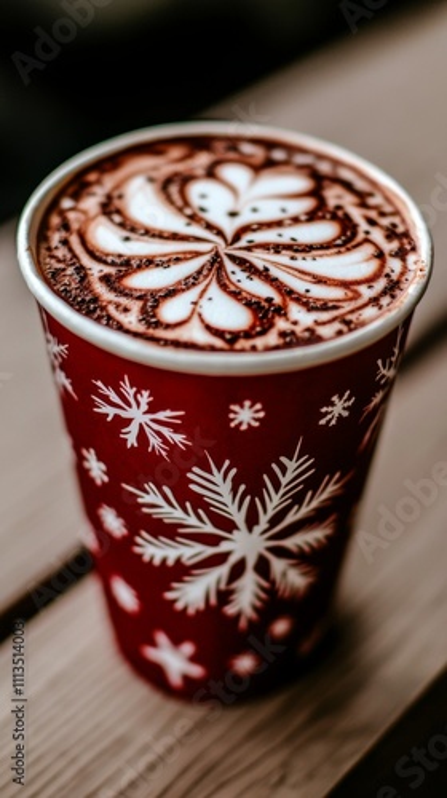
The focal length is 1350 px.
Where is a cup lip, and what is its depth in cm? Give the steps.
Position in the image: (203, 356)
Edges: (18, 248), (427, 280)
Span in pixels = sqrt((427 - 18)^2 + (280 - 248)^2) = 410 px
True span ≈ 8.4 cm
Distance from the camera = focal length * true span / span in pixels = 1350 * 8.4 / 410 = 27.7 cm
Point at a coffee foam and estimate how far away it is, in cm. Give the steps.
Position in the image: (227, 243)
Edges: (39, 237), (415, 252)
Span in pixels = sqrt((415 - 39)^2 + (252 - 237)^2) = 376 px
True span ≈ 8.6 cm
Distance from the camera = focal length * true span / span in pixels = 1350 * 8.6 / 376 = 30.9 cm
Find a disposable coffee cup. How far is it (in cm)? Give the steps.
Position in the image: (214, 409)
Edges: (205, 701), (238, 126)
Span in pixels = sqrt((238 - 205)^2 + (701 - 126)^2) = 576 px
True span ≈ 12.9 cm
Distance from the camera = focal length * true span / span in pixels = 1350 * 12.9 / 576 = 30.2 cm
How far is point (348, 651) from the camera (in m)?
0.351
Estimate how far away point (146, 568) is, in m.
0.315
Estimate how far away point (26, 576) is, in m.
0.356
